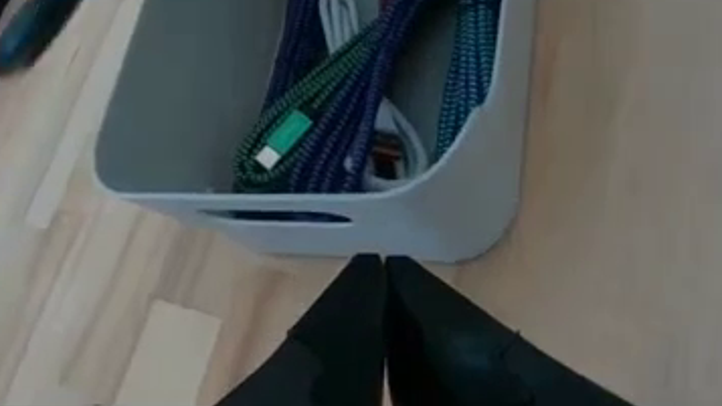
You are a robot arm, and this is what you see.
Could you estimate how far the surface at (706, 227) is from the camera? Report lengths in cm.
21.4 cm
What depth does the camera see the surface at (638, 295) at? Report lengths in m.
0.215 m
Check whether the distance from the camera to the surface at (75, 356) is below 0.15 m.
no
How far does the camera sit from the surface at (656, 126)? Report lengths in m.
0.233 m
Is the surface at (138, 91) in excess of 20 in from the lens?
no
